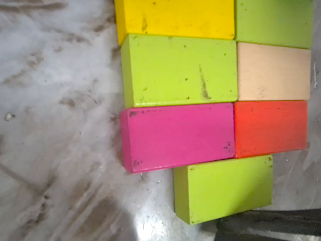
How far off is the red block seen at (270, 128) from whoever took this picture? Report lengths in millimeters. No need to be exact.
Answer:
Somewhere near 110 mm.
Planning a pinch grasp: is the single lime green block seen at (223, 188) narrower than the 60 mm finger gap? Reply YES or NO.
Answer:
YES
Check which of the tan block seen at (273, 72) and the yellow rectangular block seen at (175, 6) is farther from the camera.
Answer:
The tan block lies farther out.
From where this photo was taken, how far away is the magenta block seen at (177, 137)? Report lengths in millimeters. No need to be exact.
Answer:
91 mm.
